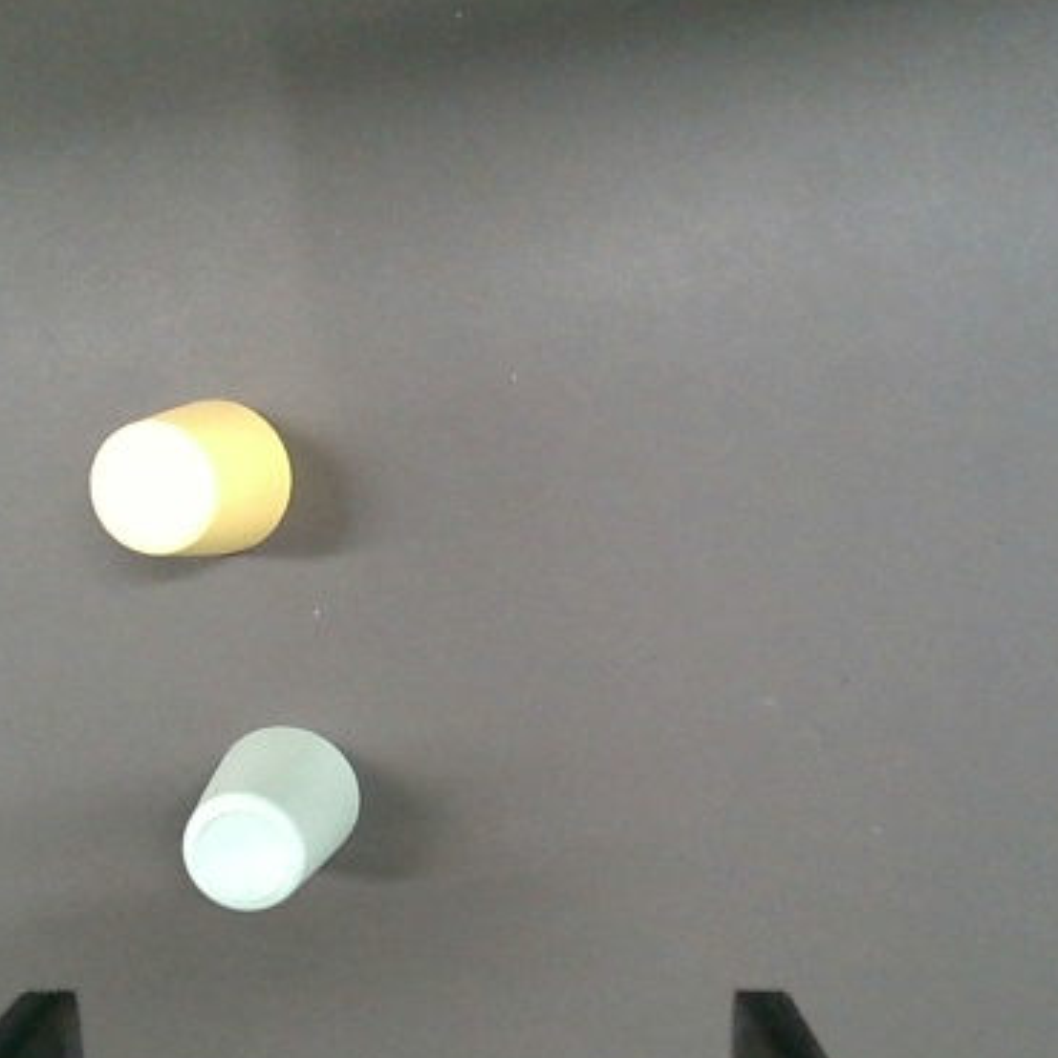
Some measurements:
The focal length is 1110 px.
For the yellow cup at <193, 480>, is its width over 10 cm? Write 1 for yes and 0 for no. 0
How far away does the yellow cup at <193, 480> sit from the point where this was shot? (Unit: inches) 18.3
